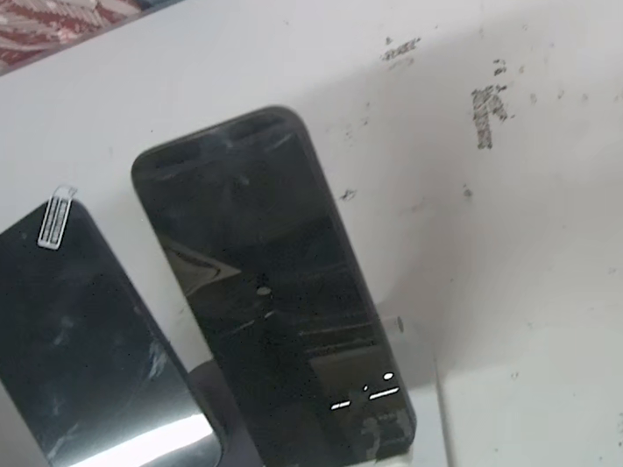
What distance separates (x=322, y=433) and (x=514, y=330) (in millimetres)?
117

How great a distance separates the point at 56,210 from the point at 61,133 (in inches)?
10.61

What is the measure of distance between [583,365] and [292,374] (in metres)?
0.148

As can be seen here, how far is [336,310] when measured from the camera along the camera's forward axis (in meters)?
0.244

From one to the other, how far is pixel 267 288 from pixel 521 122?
7.85 inches

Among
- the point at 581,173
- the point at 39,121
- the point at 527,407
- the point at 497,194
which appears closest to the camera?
the point at 527,407

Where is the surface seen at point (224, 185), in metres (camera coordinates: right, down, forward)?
(-0.030, -0.018, 0.239)

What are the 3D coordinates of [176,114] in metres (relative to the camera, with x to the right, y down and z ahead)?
(-0.101, -0.092, 0.513)

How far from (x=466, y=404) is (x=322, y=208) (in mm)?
148

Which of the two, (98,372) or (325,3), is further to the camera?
(325,3)

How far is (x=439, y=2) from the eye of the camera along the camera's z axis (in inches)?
16.67

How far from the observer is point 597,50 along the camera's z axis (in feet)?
1.127

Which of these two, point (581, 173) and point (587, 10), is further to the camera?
point (587, 10)

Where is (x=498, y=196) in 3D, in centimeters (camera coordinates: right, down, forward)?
(11.4, -2.0, 34.3)

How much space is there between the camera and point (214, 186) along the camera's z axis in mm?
241

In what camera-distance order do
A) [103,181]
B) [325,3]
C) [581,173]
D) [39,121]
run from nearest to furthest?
[581,173]
[325,3]
[103,181]
[39,121]

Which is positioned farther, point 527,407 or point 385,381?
point 527,407

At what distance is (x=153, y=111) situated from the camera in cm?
52.7

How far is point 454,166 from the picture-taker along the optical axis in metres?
0.366

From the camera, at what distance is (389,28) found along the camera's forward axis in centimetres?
43.8

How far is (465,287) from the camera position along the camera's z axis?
335mm

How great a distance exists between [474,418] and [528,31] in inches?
9.34

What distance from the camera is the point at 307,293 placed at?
9.65 inches
